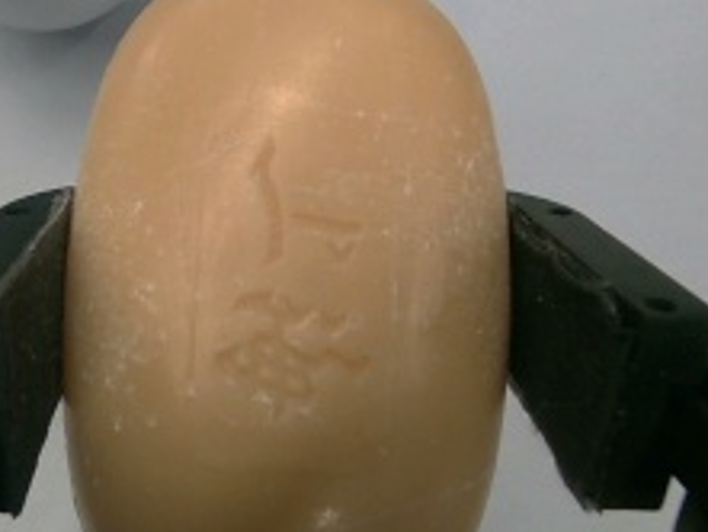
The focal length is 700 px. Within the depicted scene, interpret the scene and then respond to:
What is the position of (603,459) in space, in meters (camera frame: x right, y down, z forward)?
(0.027, 0.022, 0.084)

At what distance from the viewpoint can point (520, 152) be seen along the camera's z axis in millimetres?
209

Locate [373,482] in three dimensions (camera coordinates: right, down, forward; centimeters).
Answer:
(0.2, 2.5, 8.3)

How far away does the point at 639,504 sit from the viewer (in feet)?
0.283

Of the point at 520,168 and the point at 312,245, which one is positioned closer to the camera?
the point at 312,245

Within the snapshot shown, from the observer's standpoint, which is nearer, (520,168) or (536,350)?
(536,350)

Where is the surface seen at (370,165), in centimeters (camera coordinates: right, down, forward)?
(0.2, -1.2, 8.7)

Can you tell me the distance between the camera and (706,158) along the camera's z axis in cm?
21.5

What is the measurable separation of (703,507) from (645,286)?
0.024m

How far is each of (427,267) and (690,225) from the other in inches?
5.90

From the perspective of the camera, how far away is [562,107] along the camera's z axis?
21.3cm

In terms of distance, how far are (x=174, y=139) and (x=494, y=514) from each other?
5.68 inches

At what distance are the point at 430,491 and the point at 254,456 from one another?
0.075ft

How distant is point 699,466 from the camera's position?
80 millimetres

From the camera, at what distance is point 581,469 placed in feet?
0.286

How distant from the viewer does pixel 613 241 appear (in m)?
0.096

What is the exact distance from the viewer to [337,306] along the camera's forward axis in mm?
82

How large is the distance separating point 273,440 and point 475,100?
5.6cm

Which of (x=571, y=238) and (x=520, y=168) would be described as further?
(x=520, y=168)

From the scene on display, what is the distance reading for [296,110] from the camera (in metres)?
0.086

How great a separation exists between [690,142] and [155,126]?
17.7 centimetres
